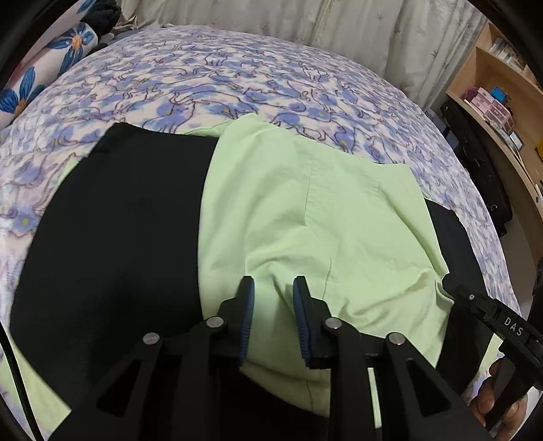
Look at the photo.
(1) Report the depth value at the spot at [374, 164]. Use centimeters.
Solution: It's roughly 23.6 cm from the lens.
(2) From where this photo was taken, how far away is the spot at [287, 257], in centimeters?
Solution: The camera is 13.5 cm from the spot at [287, 257].
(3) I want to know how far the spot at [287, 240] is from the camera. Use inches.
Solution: Its depth is about 5.7 in.
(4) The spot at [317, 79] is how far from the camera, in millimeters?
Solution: Close to 454 mm.
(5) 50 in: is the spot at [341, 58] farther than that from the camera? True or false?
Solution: false
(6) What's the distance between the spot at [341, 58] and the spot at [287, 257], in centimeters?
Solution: Around 113.3 cm.
